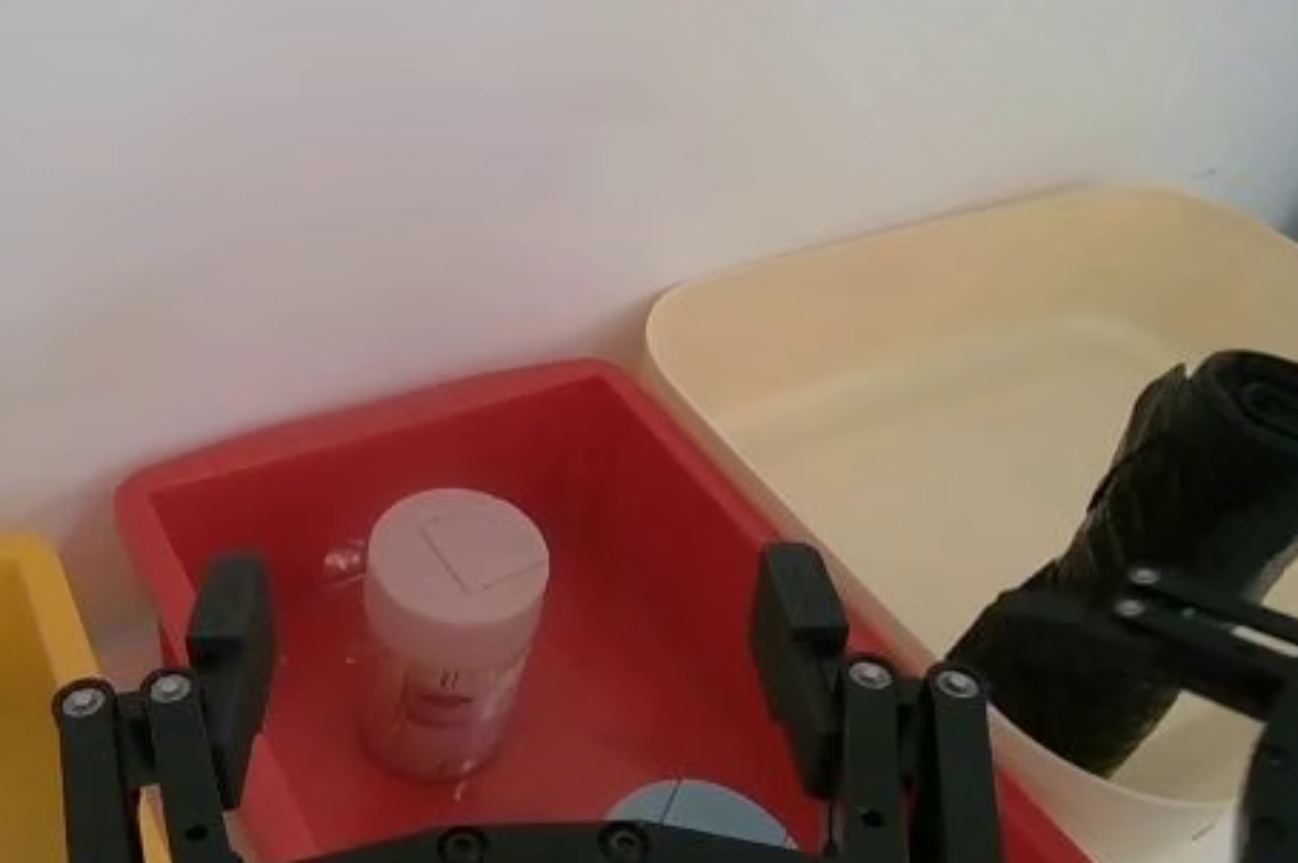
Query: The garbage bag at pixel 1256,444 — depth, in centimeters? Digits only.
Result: 25.9
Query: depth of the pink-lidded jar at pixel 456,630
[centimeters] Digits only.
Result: 29.5
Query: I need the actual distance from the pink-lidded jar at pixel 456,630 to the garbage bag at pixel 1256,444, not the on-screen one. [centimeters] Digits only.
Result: 19.6
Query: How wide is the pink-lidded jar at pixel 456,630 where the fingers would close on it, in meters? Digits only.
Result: 0.046
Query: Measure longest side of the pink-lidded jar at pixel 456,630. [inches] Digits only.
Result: 3.5
